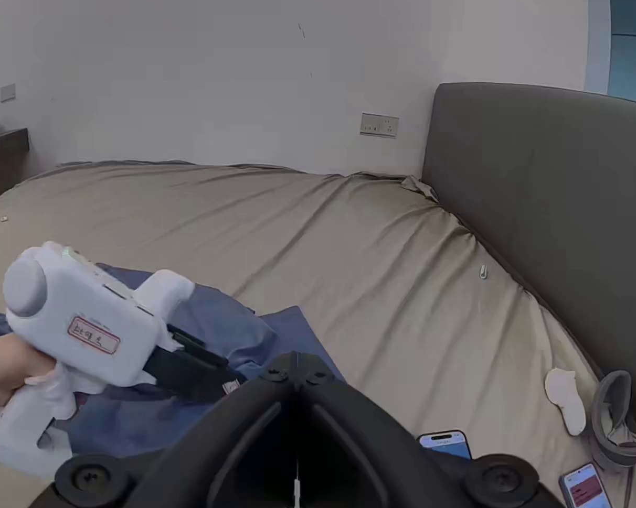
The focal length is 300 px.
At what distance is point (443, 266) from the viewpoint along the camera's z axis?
2.334 feet

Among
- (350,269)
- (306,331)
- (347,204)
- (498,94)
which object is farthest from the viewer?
(347,204)

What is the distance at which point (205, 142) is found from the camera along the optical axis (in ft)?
4.202

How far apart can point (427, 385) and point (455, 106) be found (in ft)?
3.469

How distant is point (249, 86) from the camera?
1.168 meters

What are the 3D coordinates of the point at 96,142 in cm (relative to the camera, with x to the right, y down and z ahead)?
(-116.7, -57.6, 121.4)

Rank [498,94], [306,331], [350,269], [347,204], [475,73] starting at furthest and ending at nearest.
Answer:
1. [475,73]
2. [347,204]
3. [498,94]
4. [350,269]
5. [306,331]

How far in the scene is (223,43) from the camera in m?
1.053

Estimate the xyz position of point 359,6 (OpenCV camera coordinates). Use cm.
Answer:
(20.3, -107.8, 100.0)

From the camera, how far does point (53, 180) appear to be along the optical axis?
3.289ft

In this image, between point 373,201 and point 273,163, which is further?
point 273,163

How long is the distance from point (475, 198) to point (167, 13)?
151.5 centimetres

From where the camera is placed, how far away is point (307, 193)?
1.101 meters

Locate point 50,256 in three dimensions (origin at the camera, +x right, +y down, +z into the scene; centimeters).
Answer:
(-17.8, 0.5, 14.6)

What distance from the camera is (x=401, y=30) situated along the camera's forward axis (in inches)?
41.71

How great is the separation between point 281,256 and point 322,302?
18.2 cm

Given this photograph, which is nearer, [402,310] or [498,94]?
[402,310]

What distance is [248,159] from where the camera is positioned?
1.342m

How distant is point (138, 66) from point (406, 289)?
1.473 metres

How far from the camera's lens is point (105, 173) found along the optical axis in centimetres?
111.3

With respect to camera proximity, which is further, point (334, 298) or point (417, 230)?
point (417, 230)

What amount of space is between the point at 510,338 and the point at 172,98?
5.019 ft

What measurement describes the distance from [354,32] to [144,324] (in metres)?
1.376
